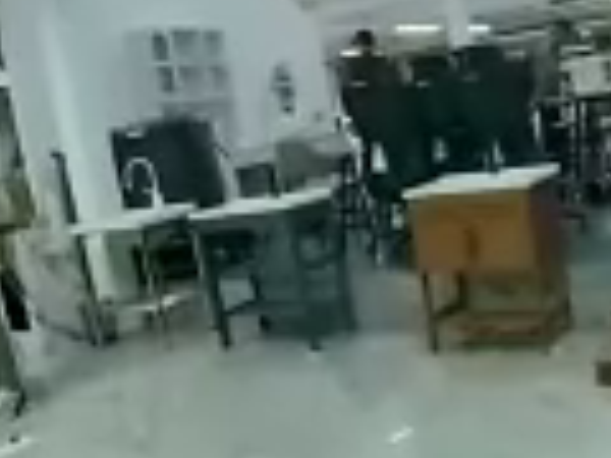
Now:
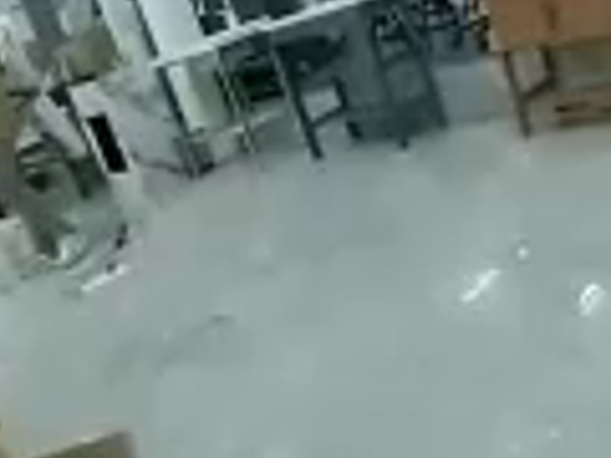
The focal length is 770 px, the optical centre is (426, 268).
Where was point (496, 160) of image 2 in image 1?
[404, 373]
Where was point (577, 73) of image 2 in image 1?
[487, 298]
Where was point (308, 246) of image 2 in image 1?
[219, 445]
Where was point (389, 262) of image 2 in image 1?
out of view
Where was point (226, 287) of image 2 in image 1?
out of view
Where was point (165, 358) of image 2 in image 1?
out of view
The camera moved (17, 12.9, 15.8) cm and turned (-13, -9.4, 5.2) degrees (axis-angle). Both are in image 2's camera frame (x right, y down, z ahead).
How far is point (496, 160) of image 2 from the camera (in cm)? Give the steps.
Same point in image 1: (404, 373)
Lens distortion: small
Corrected for the turn = (404, 373) rotated by (13, 9.4, -5.2) degrees = (533, 193)
Parallax in x = 533 − 496 = 37 px
Pixels from centre = 533 − 426 = 107 px
Depth = (focal length × move right − pixels from centre × move ahead) / parallax = (770 × 17 − 107 × 15.8) / 37 = (13090 − 1690.6) / 37 = 11399.4 / 37 = 308.1 cm
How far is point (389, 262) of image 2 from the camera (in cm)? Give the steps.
Same point in image 1: out of view, so can't triangulate
Estimated depth ≈ 240.3 cm
